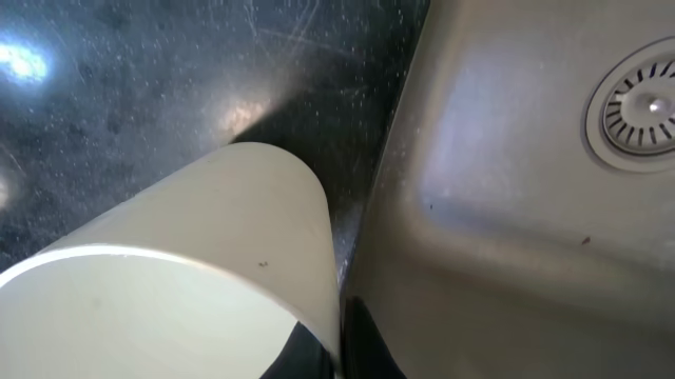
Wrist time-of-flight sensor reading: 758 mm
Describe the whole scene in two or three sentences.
A pale, hollow, rounded object, possibly a cup, is close to the camera at the lower left, with dark gripper fingertips at its rim. Behind it is a dark, speckled, shiny countertop. To the right is a metal sink basin with a round slotted drain.
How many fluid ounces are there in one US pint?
There are 16 US fluid ounces in one US pint.
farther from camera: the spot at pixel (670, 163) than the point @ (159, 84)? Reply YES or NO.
YES
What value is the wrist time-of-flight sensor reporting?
The wrist time-of-flight sensor is reporting 758 mm.
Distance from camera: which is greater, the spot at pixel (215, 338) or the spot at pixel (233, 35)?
the spot at pixel (233, 35)
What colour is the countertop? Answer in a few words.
Black or dark grey, with speckles
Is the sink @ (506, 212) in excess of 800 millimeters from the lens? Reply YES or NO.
NO
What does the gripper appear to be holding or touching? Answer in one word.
Cup
